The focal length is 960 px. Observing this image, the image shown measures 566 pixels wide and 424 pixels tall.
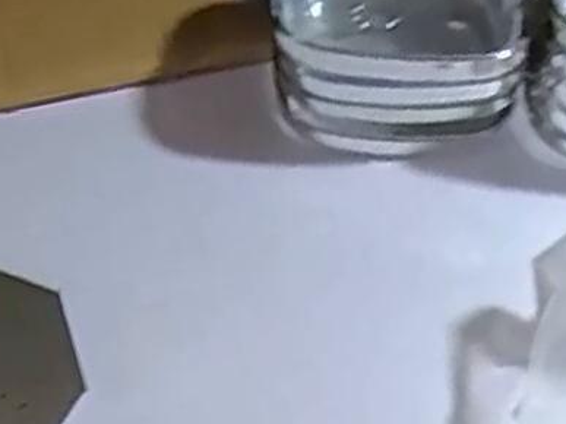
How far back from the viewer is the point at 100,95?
499mm

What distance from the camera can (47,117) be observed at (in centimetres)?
49.5

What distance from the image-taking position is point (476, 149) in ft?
1.54

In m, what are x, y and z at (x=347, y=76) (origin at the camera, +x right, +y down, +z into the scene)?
(0.029, -0.059, 0.428)

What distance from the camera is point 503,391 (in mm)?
379

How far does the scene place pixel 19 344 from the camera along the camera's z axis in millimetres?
391

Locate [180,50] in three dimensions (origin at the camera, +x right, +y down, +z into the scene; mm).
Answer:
(-49, -80, 507)

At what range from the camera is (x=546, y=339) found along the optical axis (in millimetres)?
384

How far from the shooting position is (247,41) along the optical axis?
0.50 m

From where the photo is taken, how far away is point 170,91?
0.50 m

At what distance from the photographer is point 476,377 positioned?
384 millimetres

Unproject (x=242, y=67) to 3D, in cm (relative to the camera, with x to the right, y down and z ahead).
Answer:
(-1.9, -7.2, 50.3)
